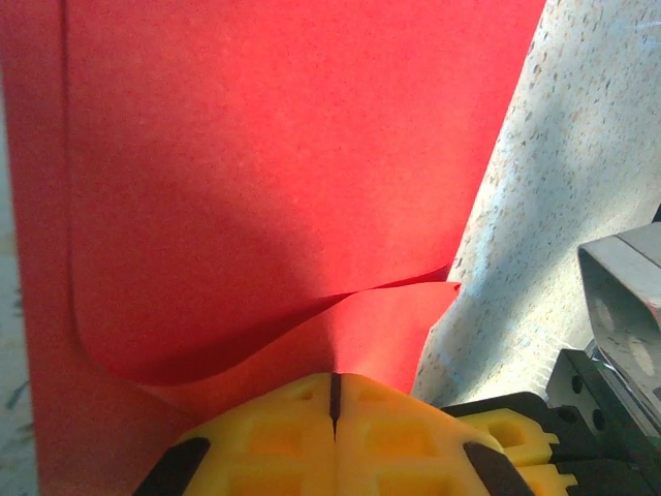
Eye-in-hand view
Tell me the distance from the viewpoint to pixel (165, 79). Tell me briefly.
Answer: Looks like 4.5 cm.
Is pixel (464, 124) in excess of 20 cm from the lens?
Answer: no
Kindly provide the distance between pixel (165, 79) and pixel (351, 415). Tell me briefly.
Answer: 5.8 cm or so.
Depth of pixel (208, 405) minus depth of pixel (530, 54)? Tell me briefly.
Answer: Just about -3.2 cm.
